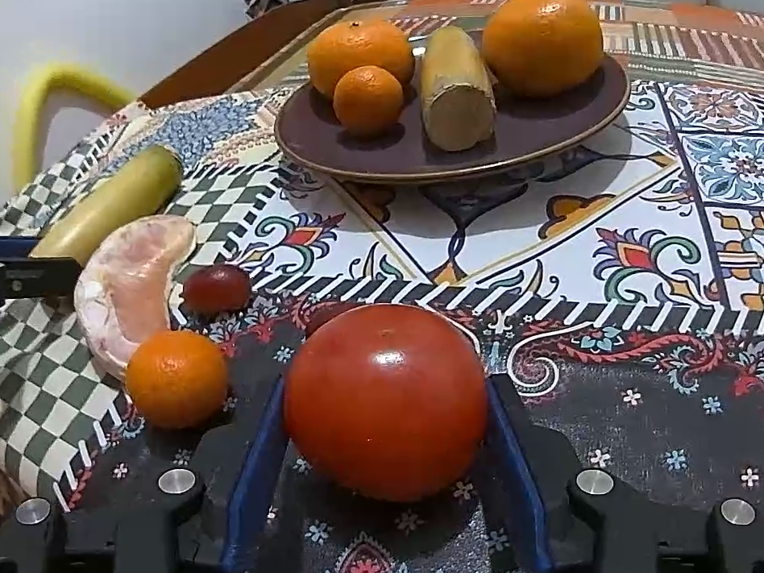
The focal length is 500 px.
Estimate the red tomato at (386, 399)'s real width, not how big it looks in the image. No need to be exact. 5cm
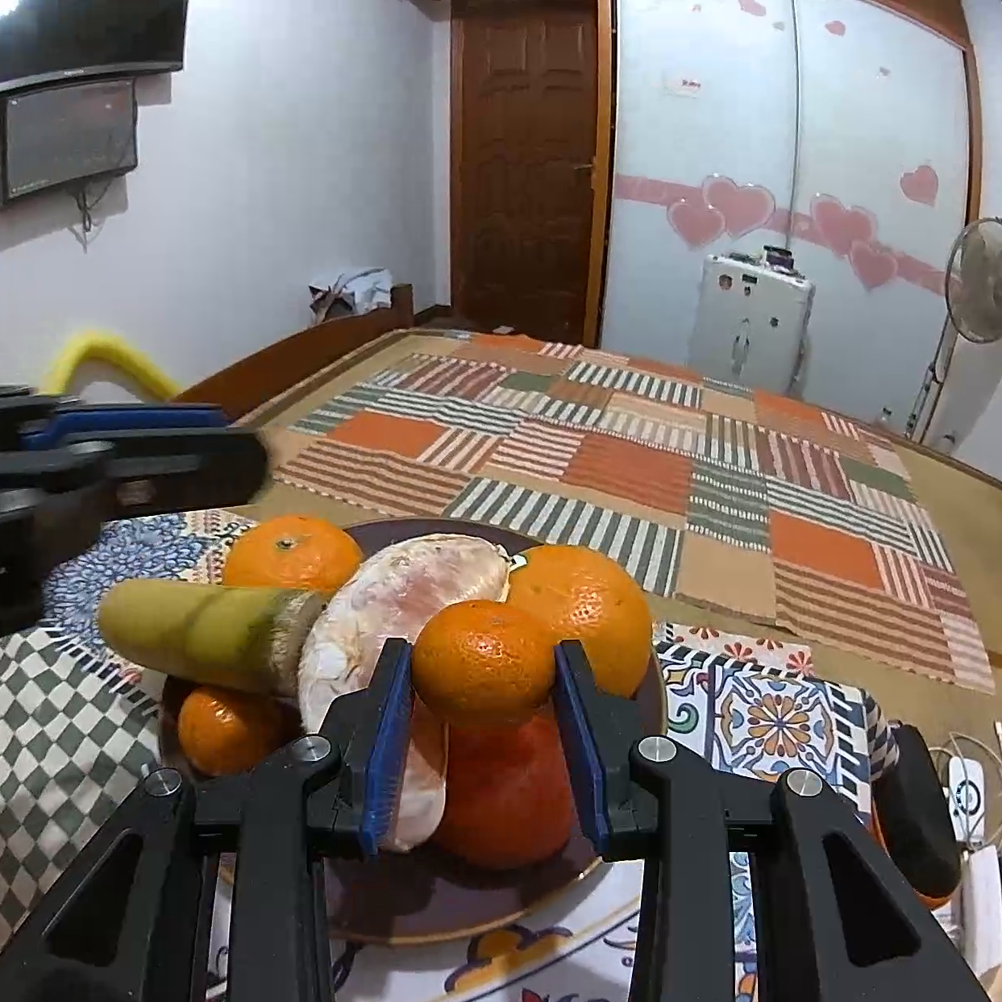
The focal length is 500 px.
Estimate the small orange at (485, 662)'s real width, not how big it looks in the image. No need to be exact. 3cm
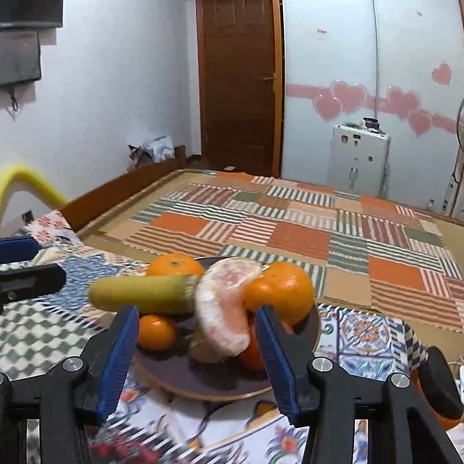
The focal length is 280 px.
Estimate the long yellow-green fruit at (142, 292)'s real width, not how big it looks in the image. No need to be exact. 3cm
